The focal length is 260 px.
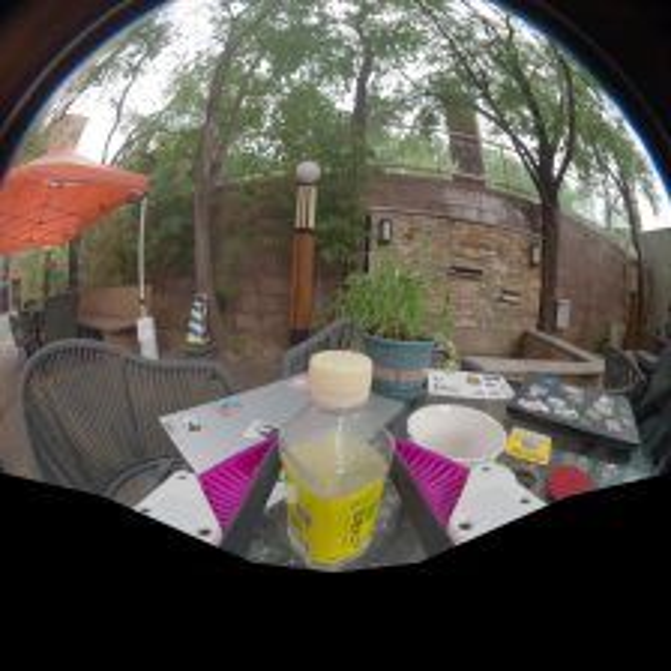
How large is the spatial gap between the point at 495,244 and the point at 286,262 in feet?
8.935

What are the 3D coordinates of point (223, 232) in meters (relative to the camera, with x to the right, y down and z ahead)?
(-1.271, -1.139, 2.572)

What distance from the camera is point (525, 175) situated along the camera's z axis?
250.7cm

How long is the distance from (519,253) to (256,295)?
3514 millimetres

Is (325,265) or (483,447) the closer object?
(483,447)

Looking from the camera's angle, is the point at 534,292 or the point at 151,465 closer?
the point at 151,465

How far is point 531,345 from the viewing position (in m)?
2.880

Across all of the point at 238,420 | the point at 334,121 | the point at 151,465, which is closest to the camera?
the point at 238,420

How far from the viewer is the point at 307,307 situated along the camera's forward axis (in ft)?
7.955

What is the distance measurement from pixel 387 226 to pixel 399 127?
59.33 inches

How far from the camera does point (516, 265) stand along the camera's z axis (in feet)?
9.561

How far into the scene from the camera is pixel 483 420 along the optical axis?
8.55 inches

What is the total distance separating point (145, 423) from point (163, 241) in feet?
9.470

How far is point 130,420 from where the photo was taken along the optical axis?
21.39 inches

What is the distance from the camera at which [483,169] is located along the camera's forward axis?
2618mm

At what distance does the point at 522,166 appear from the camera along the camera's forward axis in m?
2.471

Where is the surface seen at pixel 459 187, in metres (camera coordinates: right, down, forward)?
(1.612, -1.928, 2.756)
